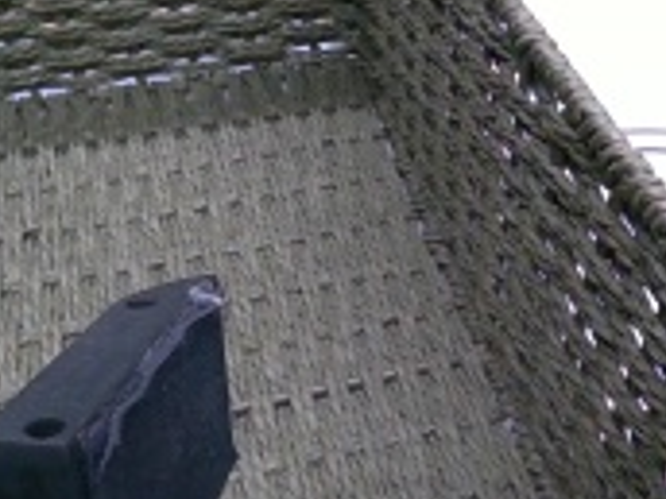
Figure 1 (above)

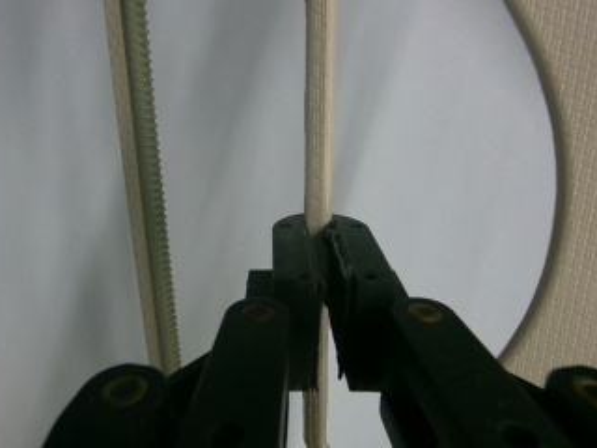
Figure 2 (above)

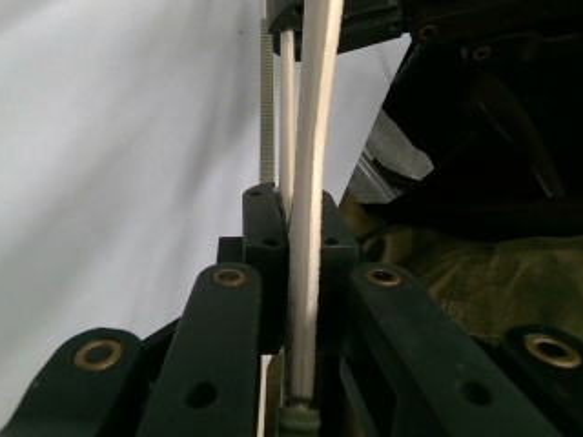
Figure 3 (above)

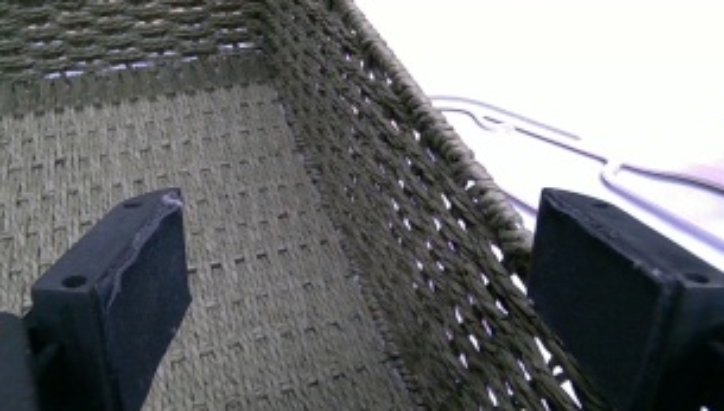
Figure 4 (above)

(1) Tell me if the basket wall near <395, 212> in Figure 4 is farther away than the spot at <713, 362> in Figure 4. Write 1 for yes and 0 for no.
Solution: 1
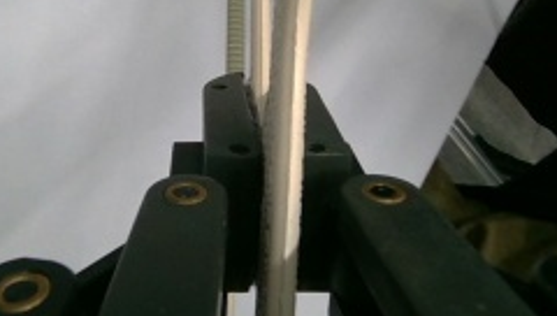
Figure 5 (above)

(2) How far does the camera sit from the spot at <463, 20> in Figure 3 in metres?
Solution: 0.133 meters
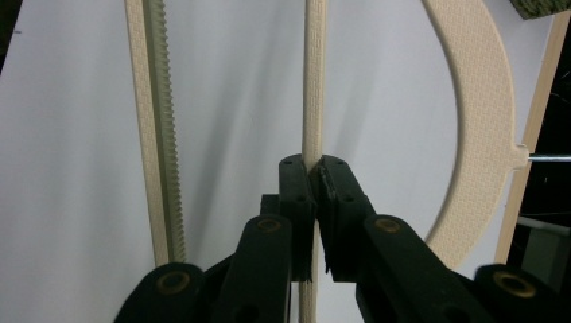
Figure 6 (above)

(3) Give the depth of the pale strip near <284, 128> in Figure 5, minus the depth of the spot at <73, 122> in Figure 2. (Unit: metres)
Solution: -0.076 meters
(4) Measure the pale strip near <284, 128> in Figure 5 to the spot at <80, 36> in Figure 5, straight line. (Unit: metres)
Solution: 0.158 meters
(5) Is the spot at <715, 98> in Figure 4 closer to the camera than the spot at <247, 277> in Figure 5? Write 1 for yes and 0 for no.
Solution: 0
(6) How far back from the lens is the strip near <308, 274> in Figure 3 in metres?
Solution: 0.076 meters
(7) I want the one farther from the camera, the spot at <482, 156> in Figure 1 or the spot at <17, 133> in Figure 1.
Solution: the spot at <17, 133> in Figure 1
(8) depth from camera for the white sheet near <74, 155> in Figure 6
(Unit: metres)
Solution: 0.148 meters
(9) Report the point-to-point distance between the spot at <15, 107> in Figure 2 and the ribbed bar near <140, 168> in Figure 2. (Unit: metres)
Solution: 0.087 meters
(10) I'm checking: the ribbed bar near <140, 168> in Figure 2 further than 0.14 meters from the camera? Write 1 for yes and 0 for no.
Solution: 0
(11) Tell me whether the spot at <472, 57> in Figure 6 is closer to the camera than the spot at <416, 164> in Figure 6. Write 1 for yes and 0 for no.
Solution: 1
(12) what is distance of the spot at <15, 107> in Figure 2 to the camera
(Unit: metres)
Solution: 0.140 meters
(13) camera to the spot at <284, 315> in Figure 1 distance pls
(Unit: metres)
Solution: 0.287 meters
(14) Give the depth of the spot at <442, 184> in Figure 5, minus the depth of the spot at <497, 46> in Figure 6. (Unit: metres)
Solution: 0.324 meters
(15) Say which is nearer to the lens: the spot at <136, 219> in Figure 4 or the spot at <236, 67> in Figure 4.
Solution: the spot at <136, 219> in Figure 4
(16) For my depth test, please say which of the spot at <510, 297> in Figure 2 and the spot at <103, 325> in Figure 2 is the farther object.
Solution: the spot at <510, 297> in Figure 2
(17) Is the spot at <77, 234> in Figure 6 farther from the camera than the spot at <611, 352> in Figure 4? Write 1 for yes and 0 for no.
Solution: 1
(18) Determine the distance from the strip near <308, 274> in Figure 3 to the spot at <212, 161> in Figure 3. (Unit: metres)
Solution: 0.152 meters
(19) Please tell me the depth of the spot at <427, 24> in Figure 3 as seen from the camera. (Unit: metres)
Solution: 0.135 meters
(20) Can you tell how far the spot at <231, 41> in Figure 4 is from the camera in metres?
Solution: 0.365 meters
